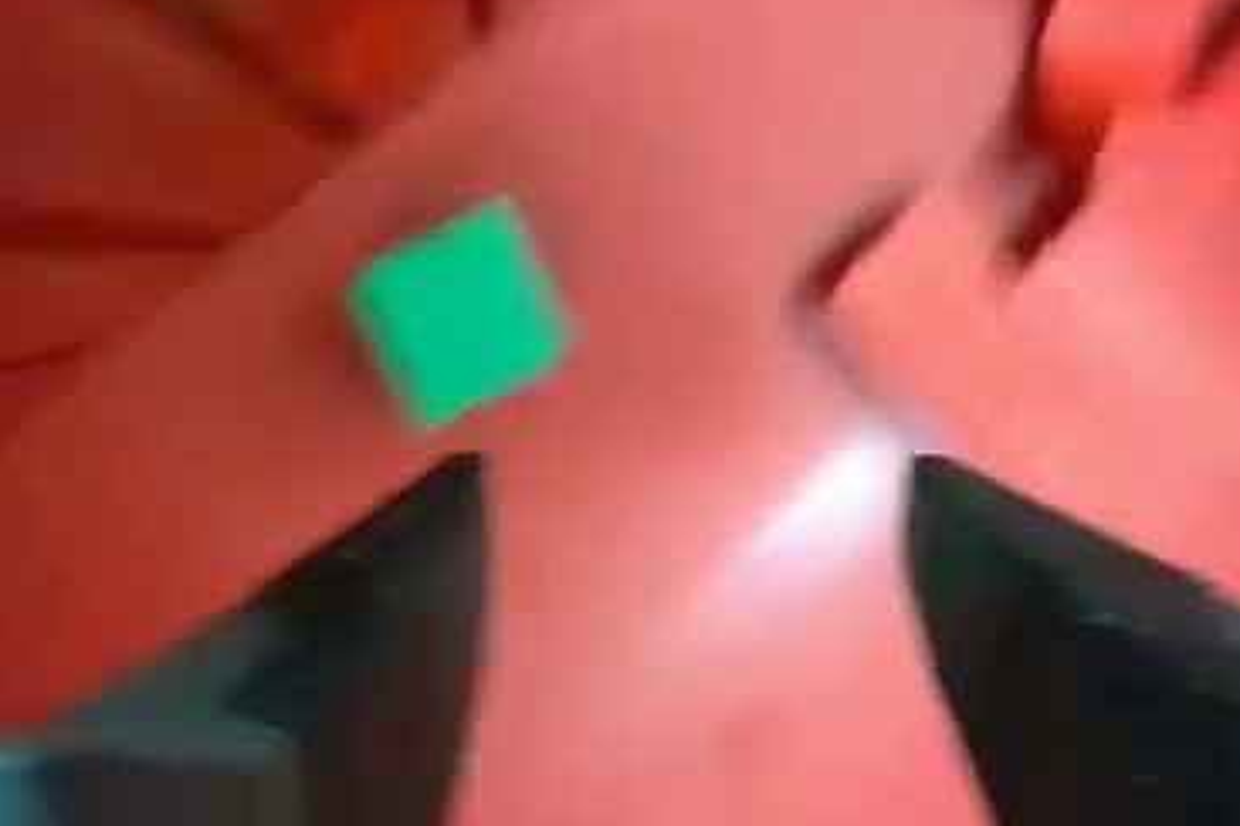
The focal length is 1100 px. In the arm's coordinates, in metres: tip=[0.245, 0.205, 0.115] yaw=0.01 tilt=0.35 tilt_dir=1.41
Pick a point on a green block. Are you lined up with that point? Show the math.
Green block: pixel (459, 313)
Going straight down, the gripper lands at: (615, 398)
Offset right in the picture ≈ -0.030 m
Offset up in the picture ≈ 0.019 m
Picture right, in the arm's axes = (cos(yaw), sin(yaw)) = (cos(0.01), sin(0.01)) = (1.000, 0.010)
Picture up, in the arm's axes = (-sin(yaw), cos(yaw)) = (-0.010, 1.000)
Move = offset right * picture right + offset up * picture up = -0.030 * (1.000, 0.010) + 0.019 * (-0.010, 1.000) = (-0.030, 0.019) m
Goal = tip + move = (0.245, 0.205) + (-0.030, 0.019) = (0.215, 0.224) m
Length of the move = sqrt((-0.030)^2 + 0.019^2) = 0.036 m
Lined up (within 0.02 m)? 0.036 >= 0.02, so no
